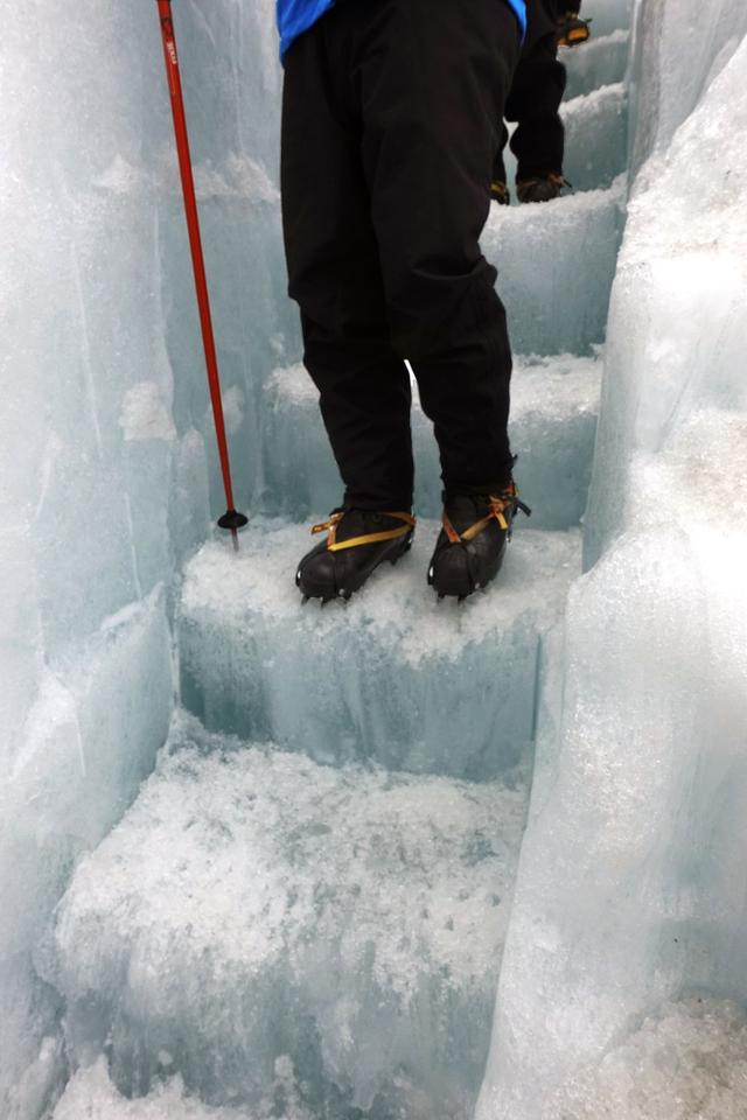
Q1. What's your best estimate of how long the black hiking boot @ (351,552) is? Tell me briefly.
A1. It's 0.28 metres long.

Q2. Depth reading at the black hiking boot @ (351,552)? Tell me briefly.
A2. It's 2.34 metres away.

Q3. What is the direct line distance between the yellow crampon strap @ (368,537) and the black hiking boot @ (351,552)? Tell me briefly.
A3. roughly 0.05 metres

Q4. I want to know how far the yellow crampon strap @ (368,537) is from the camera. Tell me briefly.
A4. Close to 2.36 metres.

